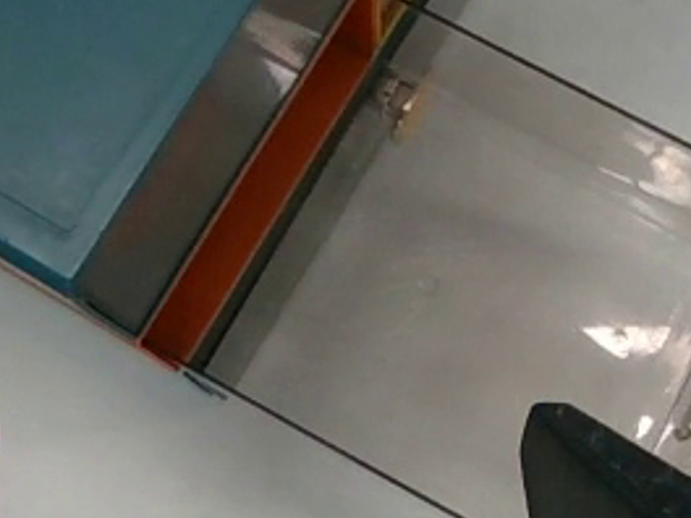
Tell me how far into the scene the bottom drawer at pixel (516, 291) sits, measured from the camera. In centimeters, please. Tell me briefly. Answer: 49.9 cm from the camera.
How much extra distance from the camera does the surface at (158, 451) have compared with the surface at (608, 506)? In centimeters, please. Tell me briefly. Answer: Roughly 37.5 cm.
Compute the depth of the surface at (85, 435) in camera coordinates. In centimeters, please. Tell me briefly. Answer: 49.1 cm or so.
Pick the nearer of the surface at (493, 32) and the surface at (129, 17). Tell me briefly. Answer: The surface at (129, 17) is closer to the camera.
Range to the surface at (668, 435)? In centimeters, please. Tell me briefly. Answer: It's roughly 47.5 cm from the lens.
